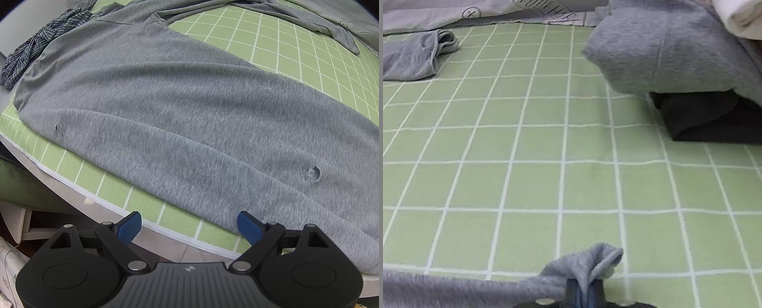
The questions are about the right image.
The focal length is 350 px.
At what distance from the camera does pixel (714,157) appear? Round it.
26 centimetres.
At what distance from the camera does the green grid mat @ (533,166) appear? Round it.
25 centimetres.
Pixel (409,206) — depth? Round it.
22 centimetres.
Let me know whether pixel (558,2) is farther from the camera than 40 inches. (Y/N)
N.
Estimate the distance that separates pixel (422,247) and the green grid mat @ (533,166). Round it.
10 centimetres.
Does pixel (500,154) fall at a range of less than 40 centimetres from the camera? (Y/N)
Y.
